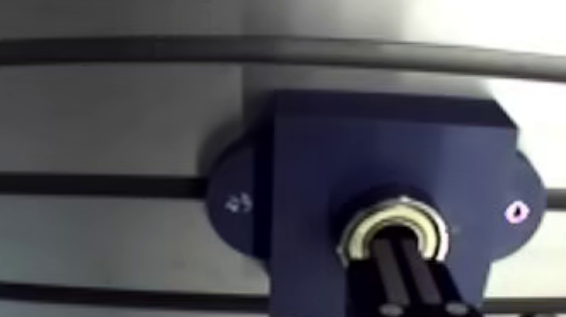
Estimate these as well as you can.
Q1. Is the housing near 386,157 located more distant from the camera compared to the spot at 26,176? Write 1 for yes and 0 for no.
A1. 0

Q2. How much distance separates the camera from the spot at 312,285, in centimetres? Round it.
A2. 21 cm.

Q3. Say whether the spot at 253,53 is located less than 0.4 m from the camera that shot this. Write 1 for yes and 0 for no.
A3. 1

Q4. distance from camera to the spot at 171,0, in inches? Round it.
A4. 8 in.

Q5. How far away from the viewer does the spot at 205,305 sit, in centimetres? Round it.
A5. 25 cm.

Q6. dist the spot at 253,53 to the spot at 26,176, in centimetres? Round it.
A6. 10 cm.

